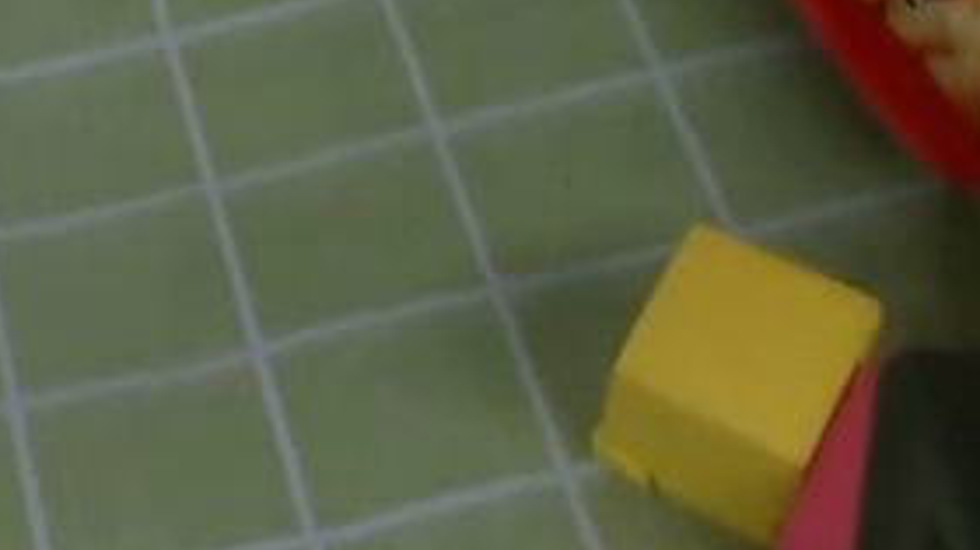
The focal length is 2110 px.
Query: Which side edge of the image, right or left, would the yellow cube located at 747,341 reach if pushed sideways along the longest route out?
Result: Left.
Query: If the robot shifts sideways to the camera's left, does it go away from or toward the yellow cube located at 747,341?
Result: Away from.
